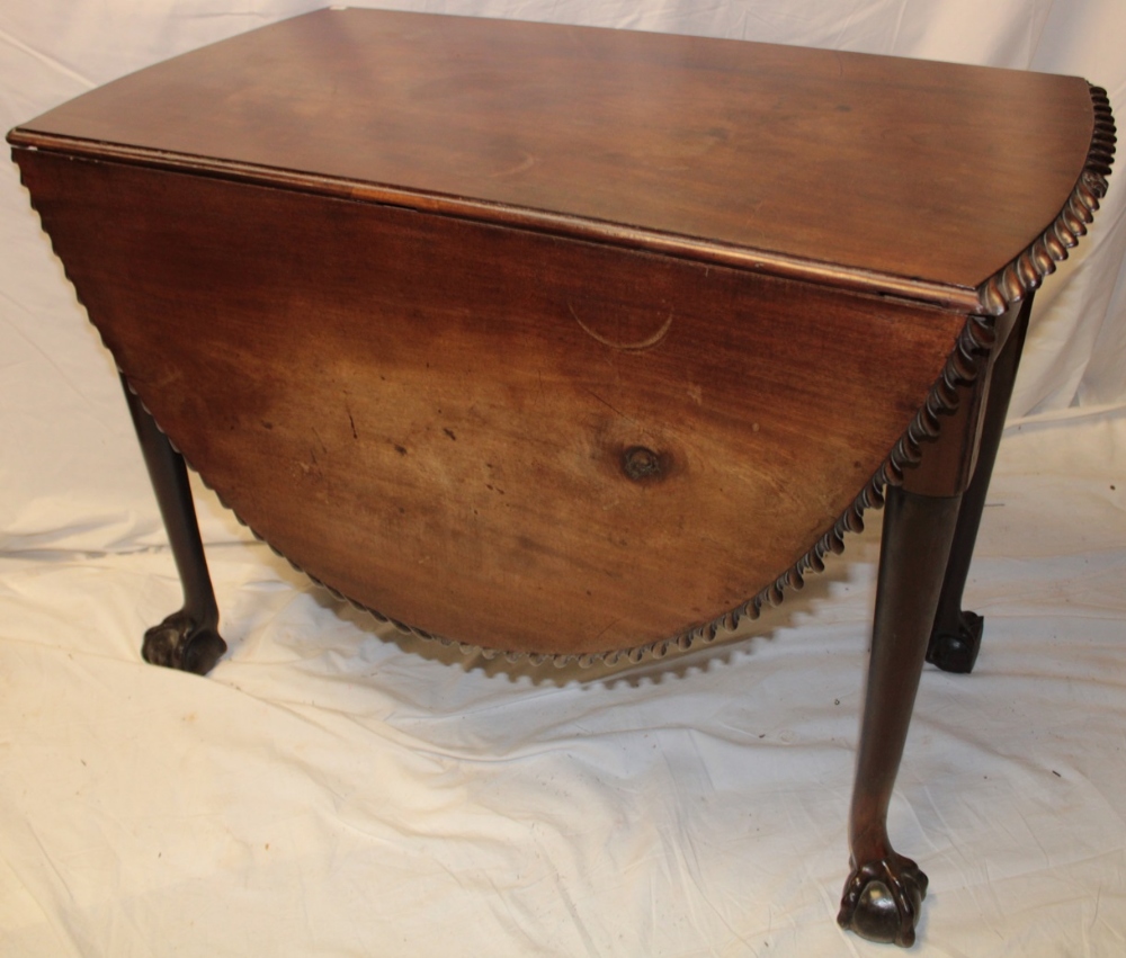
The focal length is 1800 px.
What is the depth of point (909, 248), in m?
1.59
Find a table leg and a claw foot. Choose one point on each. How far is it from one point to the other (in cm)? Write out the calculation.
Table leg: at (891, 713), depth: about 184.1 cm
Claw foot: at (884, 900), depth: about 190.1 cm
Offset across the image: about 20.5 cm
Depth offset = 190.1 - 184.1 = 6.0 cm
Distance = sqrt(offset across the image^2 + depth offset^2) = sqrt(20.5^2 + 6.0^2) = 21.4 cm
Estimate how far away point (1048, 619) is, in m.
2.37
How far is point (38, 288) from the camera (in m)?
2.50
